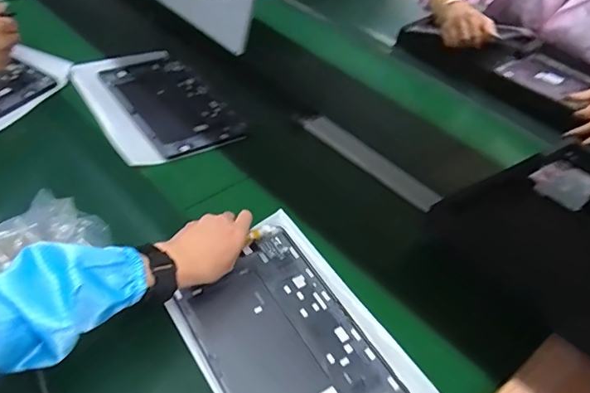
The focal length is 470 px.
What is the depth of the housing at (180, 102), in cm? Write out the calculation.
Edge pixels: (99, 73), (245, 134)
Actual span ≈ 27.1 cm
Span in the image = √((245 − 99)² + (134 − 73)²) = 158 px
Depth = focal length × actual span / span in the image = 470 × 27.1 / 158 = 80.6 cm
